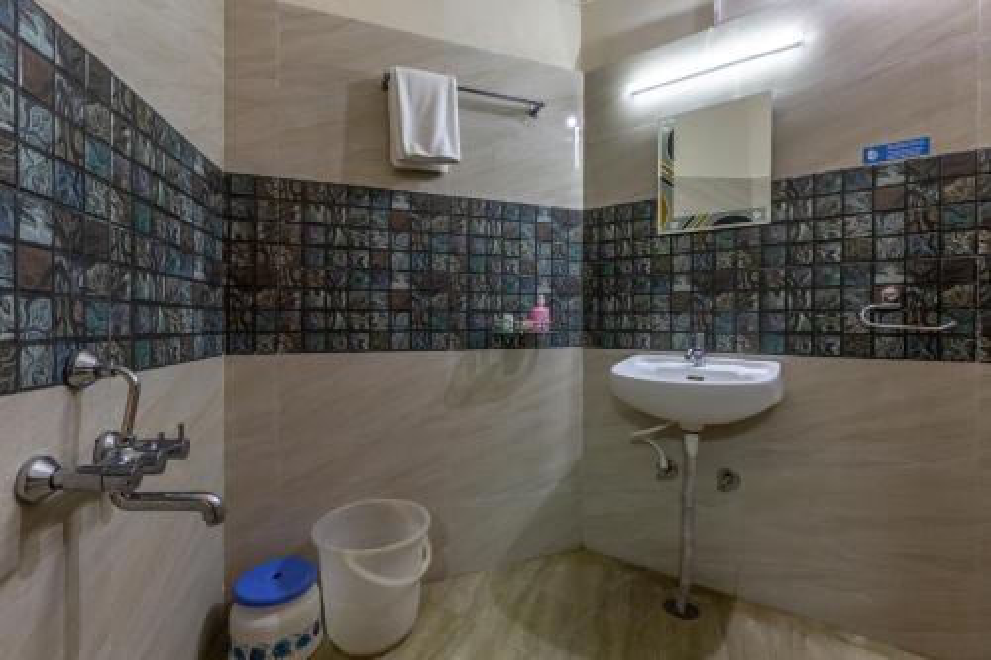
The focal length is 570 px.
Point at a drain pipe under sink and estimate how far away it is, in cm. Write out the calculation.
Location: (686, 534)
Opposite edges: (682, 617), (692, 435)
Size in pixels = sqrt((692 - 682)**2 + (617 - 435)**2) = 182 px
Real size ~ 51.5 cm
Depth = focal length * real size / size in pixels = 570 * 51.5 / 182 = 161.3 cm
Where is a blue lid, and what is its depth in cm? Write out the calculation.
Location: (274, 581)
Opposite edges: (234, 595), (316, 569)
Size in pixels = sqrt((316 - 234)**2 + (595 - 569)**2) = 86 px
Real size ~ 21.0 cm
Depth = focal length * real size / size in pixels = 570 * 21.0 / 86 = 139.2 cm
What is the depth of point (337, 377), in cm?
164.0
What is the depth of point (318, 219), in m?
1.611
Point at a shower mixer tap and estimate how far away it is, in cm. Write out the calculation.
Location: (117, 458)
Opposite edges: (34, 456), (222, 508)
Size in pixels = sqrt((222 - 34)**2 + (508 - 456)**2) = 195 px
Real size ~ 29.3 cm
Depth = focal length * real size / size in pixels = 570 * 29.3 / 195 = 85.6 cm
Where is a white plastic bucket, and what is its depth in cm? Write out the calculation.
Location: (371, 571)
Opposite edges: (359, 655), (383, 500)
Size in pixels = sqrt((383 - 359)**2 + (655 - 500)**2) = 157 px
Real size ~ 39.3 cm
Depth = focal length * real size / size in pixels = 570 * 39.3 / 157 = 142.7 cm
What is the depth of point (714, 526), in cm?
171.8
